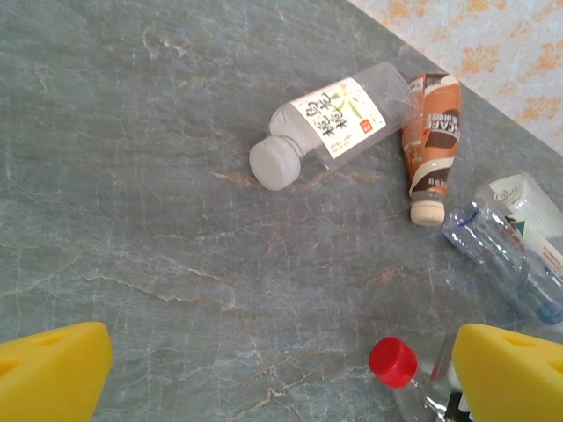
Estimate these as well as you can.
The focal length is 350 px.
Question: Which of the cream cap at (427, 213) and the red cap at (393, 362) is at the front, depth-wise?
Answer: the red cap

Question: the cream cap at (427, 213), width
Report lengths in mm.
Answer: about 32 mm

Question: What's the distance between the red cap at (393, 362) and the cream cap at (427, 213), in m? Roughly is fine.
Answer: about 0.16 m

